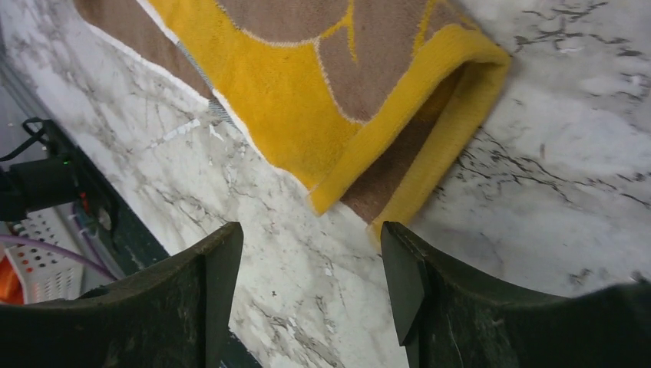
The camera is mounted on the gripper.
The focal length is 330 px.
Left/right offset of the yellow towel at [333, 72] with respect to the end effector in centimetres? Answer in a sentence.
Answer: Taken left-right from the claw, the yellow towel is located 1.0 cm to the right.
Estimate the camera's range to the yellow towel. (in centimetres) Answer in a sentence.
Answer: As far as I can tell, the yellow towel is 16.1 cm from the camera.
